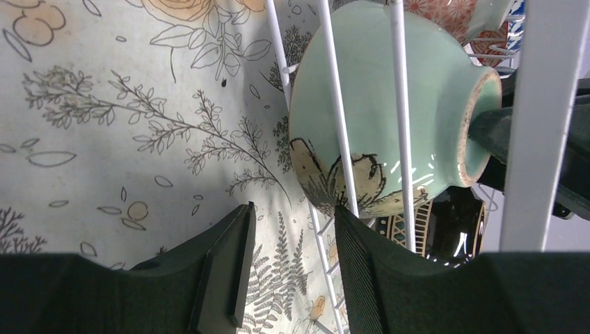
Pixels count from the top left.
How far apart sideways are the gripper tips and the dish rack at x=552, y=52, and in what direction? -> right by 5.8 centimetres
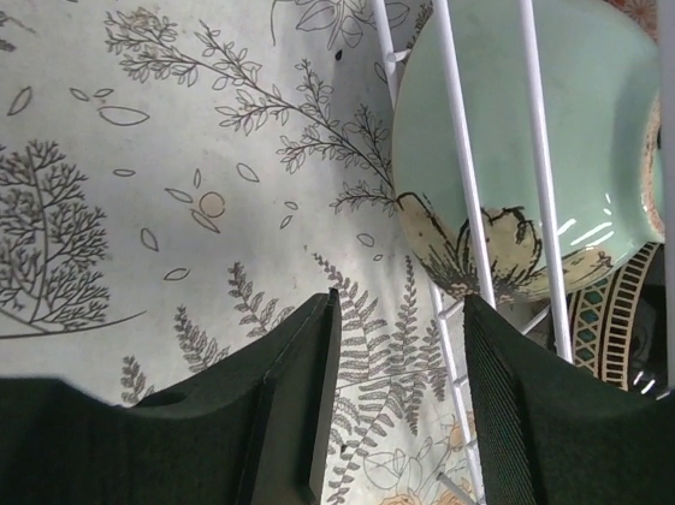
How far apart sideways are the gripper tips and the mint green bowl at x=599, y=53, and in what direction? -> right by 5.7 centimetres
